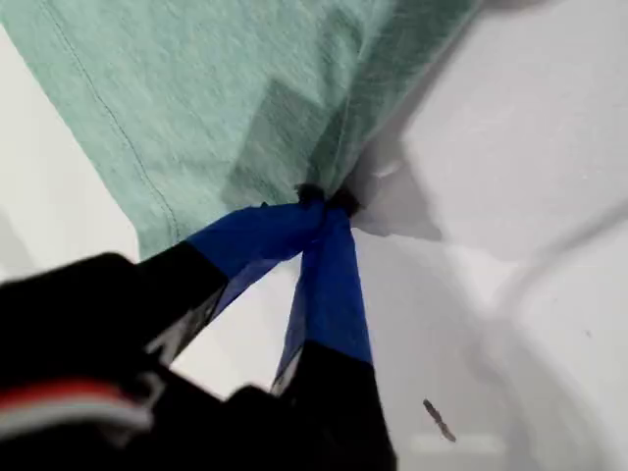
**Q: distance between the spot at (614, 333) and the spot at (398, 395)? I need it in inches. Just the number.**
2.7

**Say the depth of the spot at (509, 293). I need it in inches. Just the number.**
5.0

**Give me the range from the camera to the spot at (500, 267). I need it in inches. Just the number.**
5.0

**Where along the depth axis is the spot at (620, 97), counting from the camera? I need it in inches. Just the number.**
3.9

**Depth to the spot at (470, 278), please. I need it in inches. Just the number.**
5.2

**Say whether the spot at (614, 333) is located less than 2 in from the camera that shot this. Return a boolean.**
false

